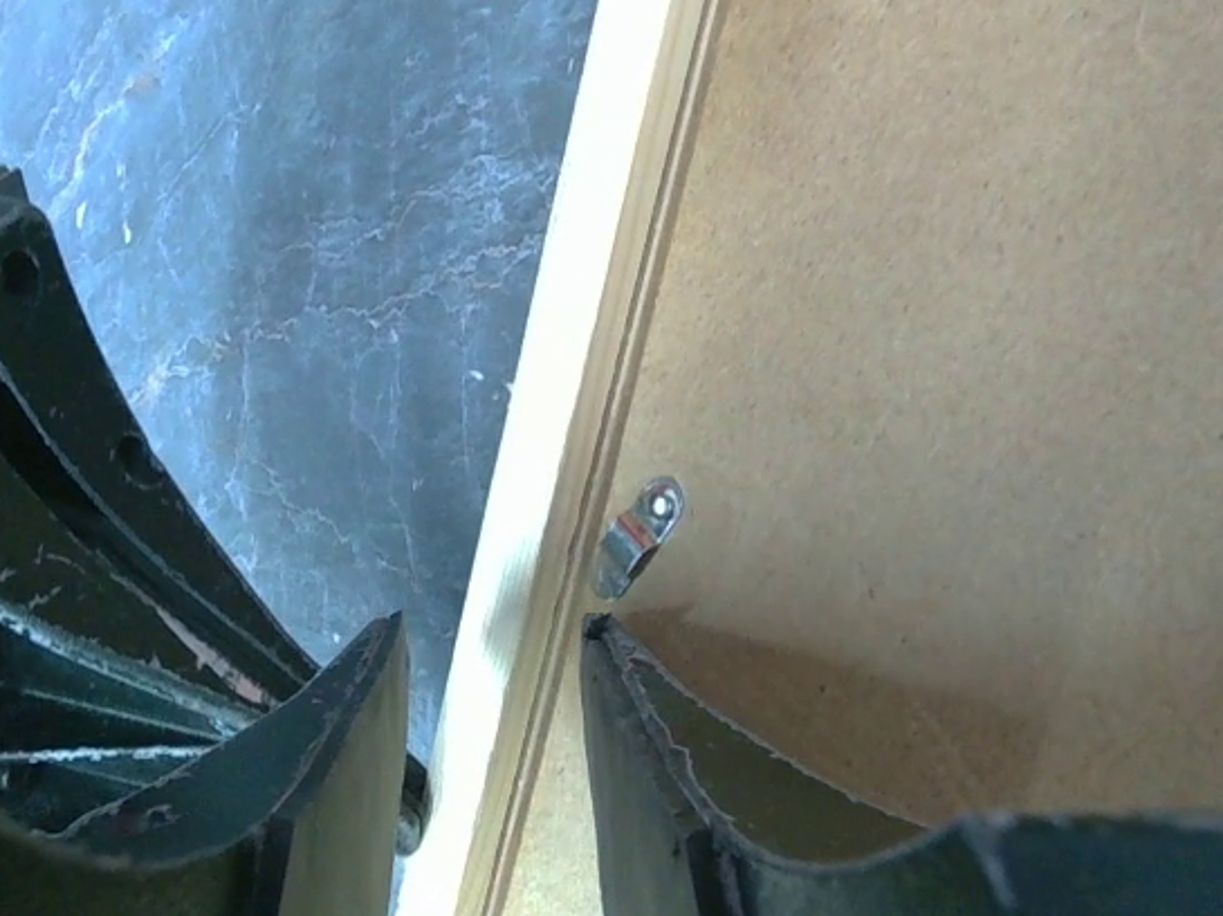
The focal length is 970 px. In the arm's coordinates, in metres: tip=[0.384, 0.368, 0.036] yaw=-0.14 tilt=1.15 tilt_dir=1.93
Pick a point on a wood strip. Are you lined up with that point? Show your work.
Wood strip: pixel (624, 149)
Where the gripper would land, going straight down: (529, 635)
Gap right in the picture ~ 0.023 m
Gap up in the picture ~ 0.071 m
Picture right, in the arm's axes = (cos(yaw), sin(yaw)) = (cos(-0.14), sin(-0.14)) = (0.990, -0.140)
Picture up, in the arm's axes = (-sin(yaw), cos(yaw)) = (0.140, 0.990)
Move = gap right * picture right + gap up * picture up = 0.023 * (0.990, -0.140) + 0.071 * (0.140, 0.990) = (0.033, 0.067) m
Target = tip + move = (0.384, 0.368) + (0.033, 0.067) = (0.417, 0.435) m
Length of the move = sqrt(0.033**2 + 0.067**2) = 0.075 m
Lined up (within 0.02 m)? 0.075 >= 0.02, so no
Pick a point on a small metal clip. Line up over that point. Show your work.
Small metal clip: pixel (645, 524)
Where the gripper would land, going straight down: (529, 635)
Gap right in the picture ~ 0.018 m
Gap up in the picture ~ 0.018 m
Picture right, in the arm's axes = (cos(yaw), sin(yaw)) = (cos(-0.14), sin(-0.14)) = (0.990, -0.140)
Picture up, in the arm's axes = (-sin(yaw), cos(yaw)) = (0.140, 0.990)
Move = gap right * picture right + gap up * picture up = 0.018 * (0.990, -0.140) + 0.018 * (0.140, 0.990) = (0.020, 0.015) m
Target = tip + move = (0.384, 0.368) + (0.020, 0.015) = (0.404, 0.383) m
Length of the move = sqrt(0.020**2 + 0.015**2) = 0.025 m
Lined up already (within 0.02 m)? 0.025 >= 0.02, so no
